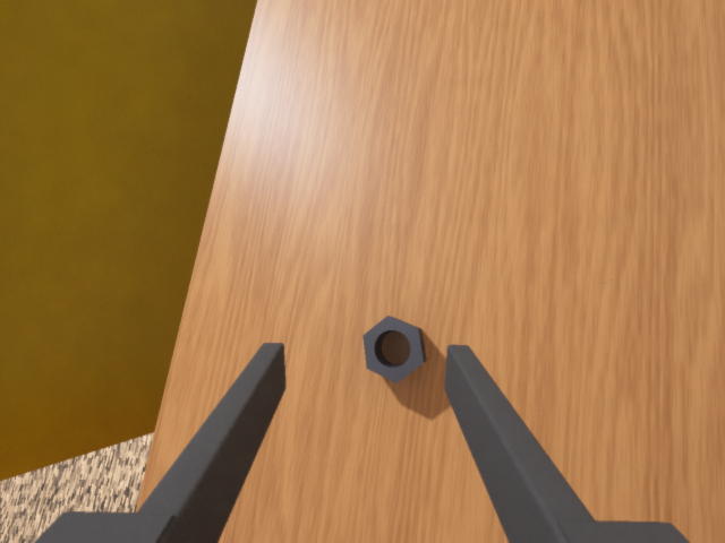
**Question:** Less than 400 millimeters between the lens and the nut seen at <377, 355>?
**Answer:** Yes.

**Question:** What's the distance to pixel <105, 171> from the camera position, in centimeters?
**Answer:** 48.0 centimeters.

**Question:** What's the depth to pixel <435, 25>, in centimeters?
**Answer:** 22.3 centimeters.

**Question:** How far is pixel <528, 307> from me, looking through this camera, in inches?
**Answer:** 6.7 inches.

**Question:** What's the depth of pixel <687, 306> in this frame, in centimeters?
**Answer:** 15.0 centimeters.

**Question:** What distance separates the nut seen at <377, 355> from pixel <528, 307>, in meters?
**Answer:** 0.088 meters.

